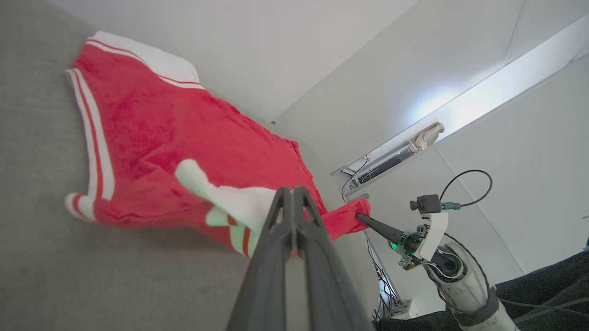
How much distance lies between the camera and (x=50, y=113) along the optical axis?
0.620ft

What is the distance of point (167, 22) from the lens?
45.0cm

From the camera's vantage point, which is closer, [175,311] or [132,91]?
[175,311]

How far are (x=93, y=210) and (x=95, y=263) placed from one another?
39 millimetres

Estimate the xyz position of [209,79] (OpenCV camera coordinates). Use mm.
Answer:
(-222, -208, 600)

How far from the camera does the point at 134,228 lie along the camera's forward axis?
184mm

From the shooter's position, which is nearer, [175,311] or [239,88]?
[175,311]

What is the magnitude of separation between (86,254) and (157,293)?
0.192ft

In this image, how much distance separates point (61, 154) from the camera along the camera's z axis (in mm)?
176

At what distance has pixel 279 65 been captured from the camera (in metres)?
0.66

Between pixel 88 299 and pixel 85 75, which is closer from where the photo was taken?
pixel 88 299

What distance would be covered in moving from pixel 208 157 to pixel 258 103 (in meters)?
0.48

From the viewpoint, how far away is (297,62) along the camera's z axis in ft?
2.21

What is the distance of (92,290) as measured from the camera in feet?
0.47

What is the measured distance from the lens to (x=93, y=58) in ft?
0.81

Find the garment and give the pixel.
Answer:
(184,138)

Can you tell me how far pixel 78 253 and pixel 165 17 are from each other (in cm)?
46.4

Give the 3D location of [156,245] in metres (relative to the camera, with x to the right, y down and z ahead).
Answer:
(-0.118, 0.076, 0.192)
